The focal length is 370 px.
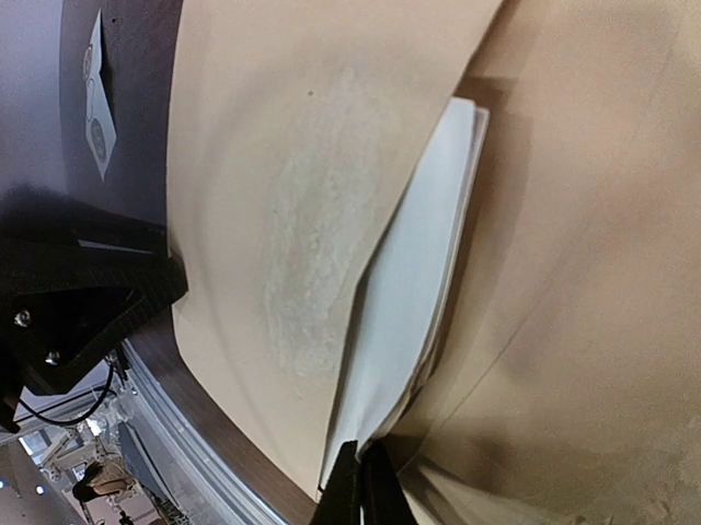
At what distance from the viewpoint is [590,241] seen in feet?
0.149

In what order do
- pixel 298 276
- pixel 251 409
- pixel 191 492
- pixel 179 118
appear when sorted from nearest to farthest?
1. pixel 298 276
2. pixel 179 118
3. pixel 251 409
4. pixel 191 492

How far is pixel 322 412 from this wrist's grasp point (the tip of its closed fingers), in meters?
0.017

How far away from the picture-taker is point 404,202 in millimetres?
63

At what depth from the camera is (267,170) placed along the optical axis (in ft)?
0.282

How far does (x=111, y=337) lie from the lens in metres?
0.113

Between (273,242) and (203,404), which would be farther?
(203,404)

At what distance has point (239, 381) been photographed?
0.430ft

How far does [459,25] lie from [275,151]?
50 millimetres

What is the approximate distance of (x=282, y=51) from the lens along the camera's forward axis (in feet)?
0.241

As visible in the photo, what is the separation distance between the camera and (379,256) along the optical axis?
2.73 inches

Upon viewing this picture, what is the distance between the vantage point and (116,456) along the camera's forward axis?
1.004m

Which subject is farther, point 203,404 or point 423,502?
point 203,404

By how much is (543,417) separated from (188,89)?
0.430 feet

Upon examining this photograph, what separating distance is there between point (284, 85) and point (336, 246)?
38mm

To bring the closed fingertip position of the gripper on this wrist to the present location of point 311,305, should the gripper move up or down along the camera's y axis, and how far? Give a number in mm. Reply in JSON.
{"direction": "up", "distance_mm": 44}

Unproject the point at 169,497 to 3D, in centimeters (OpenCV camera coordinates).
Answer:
(-40.7, 51.8, 62.7)

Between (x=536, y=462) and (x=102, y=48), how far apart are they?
0.299 m

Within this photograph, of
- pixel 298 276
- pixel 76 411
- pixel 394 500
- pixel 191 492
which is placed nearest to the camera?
pixel 394 500

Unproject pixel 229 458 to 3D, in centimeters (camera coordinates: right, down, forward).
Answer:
(-7.5, 11.8, 19.0)

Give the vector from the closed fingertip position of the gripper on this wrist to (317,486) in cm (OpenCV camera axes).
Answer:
(-1.6, 2.9, 2.7)

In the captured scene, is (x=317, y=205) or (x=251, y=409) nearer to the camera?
(x=317, y=205)

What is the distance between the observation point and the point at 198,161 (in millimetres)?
108

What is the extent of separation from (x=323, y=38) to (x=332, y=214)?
3.6cm

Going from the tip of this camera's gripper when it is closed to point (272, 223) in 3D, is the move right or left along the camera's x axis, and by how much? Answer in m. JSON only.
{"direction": "left", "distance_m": 0.022}

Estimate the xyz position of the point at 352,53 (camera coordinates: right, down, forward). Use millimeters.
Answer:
(-1, -39, 62)

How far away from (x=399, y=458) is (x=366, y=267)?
0.051 m
